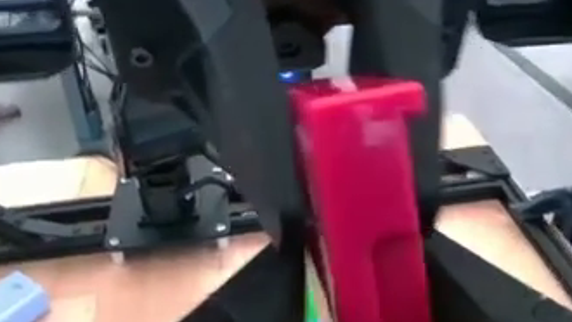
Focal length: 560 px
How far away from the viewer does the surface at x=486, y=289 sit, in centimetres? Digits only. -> 8
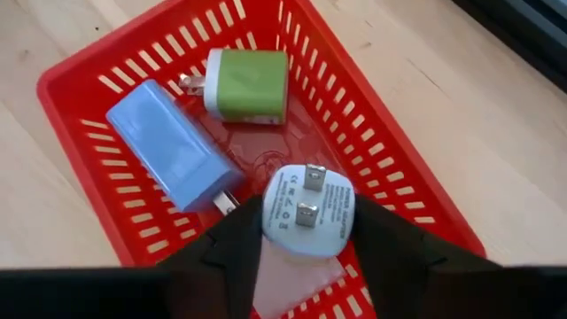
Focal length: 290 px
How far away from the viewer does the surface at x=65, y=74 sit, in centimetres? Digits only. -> 12
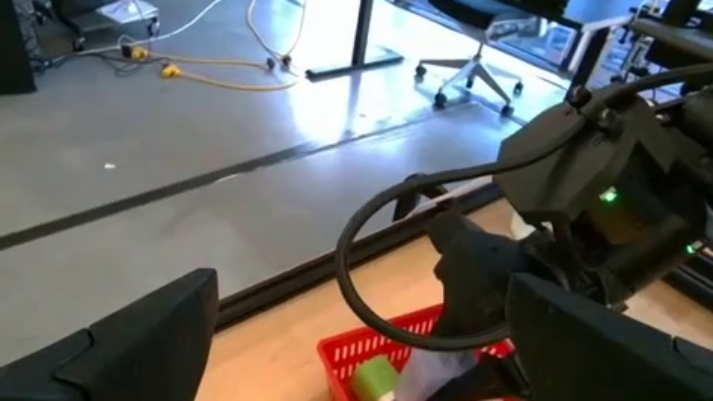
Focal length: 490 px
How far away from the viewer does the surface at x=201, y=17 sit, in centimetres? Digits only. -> 346
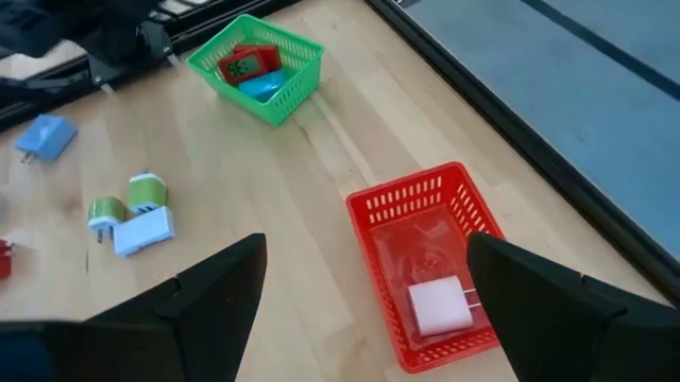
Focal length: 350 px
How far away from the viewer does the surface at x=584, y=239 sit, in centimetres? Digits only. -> 32
